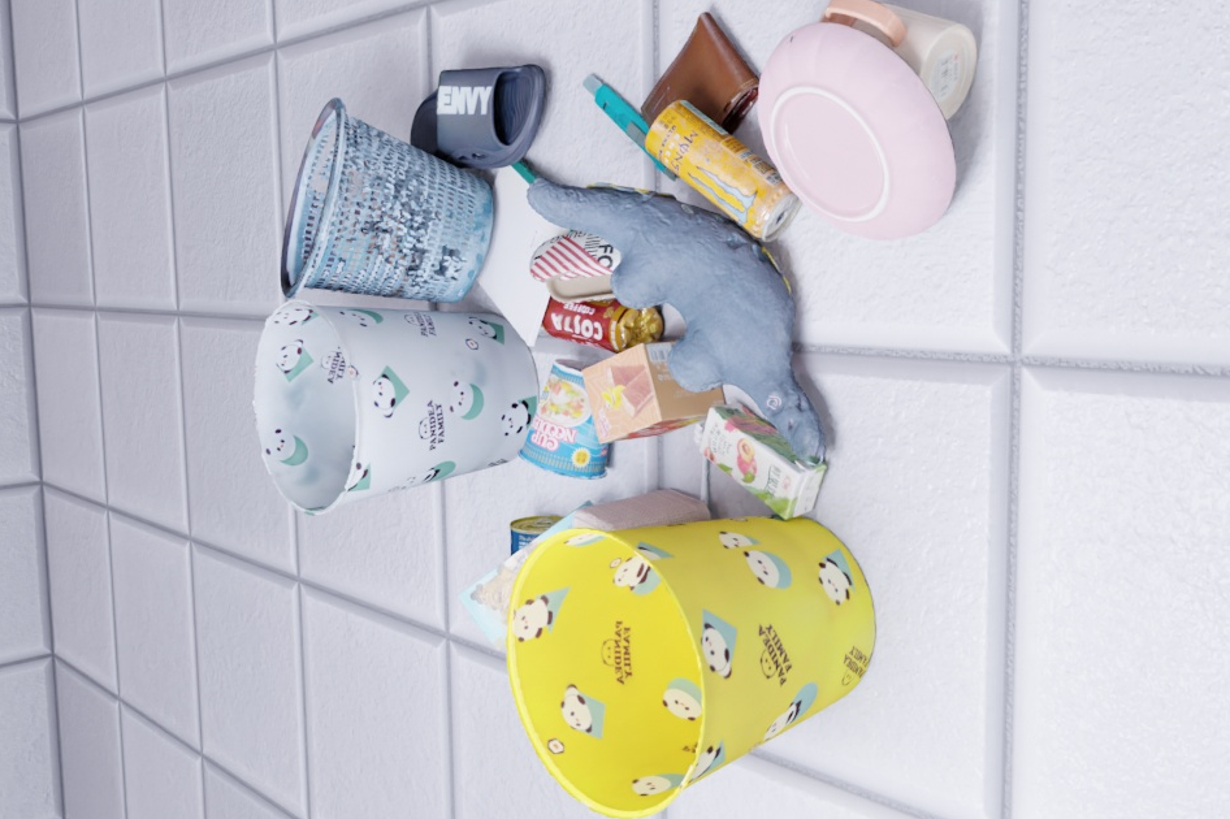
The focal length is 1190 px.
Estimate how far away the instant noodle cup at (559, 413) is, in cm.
126.2
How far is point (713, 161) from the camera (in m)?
1.045
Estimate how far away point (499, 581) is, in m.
1.232
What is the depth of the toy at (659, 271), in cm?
107.0
